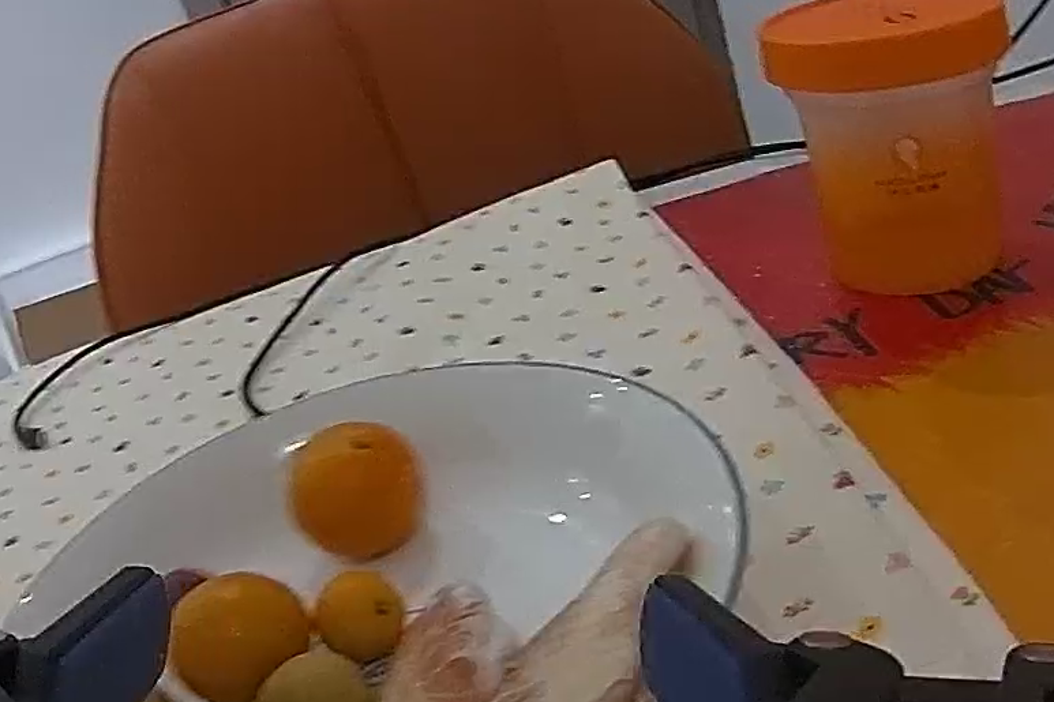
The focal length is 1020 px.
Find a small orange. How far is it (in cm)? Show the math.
Position in the image: (352, 480)
Edges: (289, 491), (420, 491)
Apparent size = 420 - 289 = 131 px
Real size ≈ 3.9 cm
Distance = focal length × real size / apparent size = 1020 × 3.9 / 131 = 30.4 cm
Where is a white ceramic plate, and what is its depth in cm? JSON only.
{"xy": [541, 462], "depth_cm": 29.8}
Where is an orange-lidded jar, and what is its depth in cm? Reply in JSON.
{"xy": [889, 68], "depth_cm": 31.2}
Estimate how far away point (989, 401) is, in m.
0.285
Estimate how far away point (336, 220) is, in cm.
70.9
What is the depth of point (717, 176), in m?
0.528
